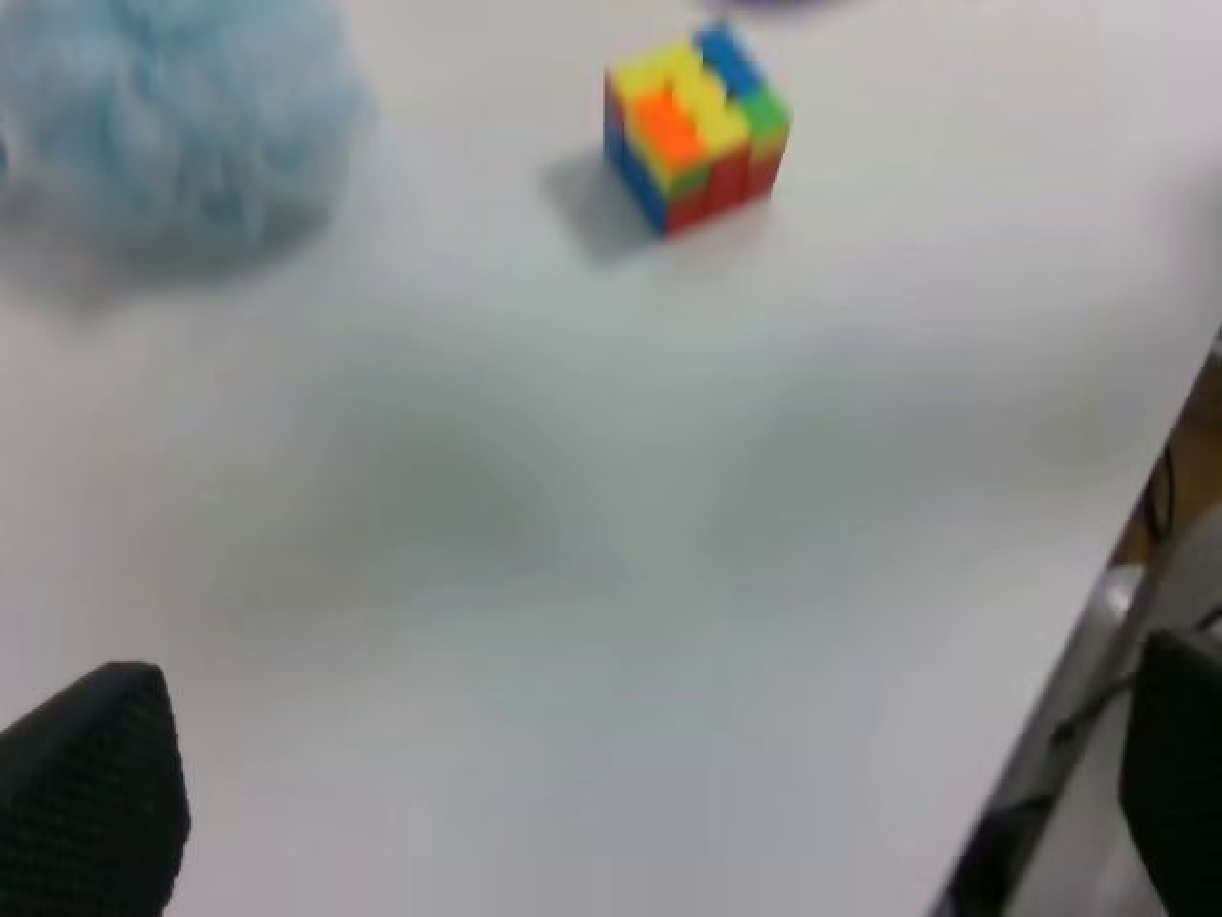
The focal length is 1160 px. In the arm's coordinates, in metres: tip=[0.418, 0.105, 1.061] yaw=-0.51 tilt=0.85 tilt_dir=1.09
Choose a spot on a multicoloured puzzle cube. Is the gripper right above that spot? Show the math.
Multicoloured puzzle cube: pixel (697, 125)
Going straight down, the gripper lands: below the picture
Gap right in the picture ≈ 0.027 m
Gap up in the picture ≈ 0.307 m
Picture right, in the arm's axes = (cos(yaw), sin(yaw)) = (cos(-0.51), sin(-0.51)) = (0.873, -0.488)
Picture up, in the arm's axes = (-sin(yaw), cos(yaw)) = (0.488, 0.873)
Move = gap right × picture right + gap up × picture up = 0.027 × (0.873, -0.488) + 0.307 × (0.488, 0.873) = (0.173, 0.255) m
Goal = tip + move = (0.418, 0.105) + (0.173, 0.255) = (0.591, 0.360) m
Length of the move = √(0.173² + 0.255²) = 0.308 m
Lined up (within 0.02 m)? 0.308 ≥ 0.02, so no
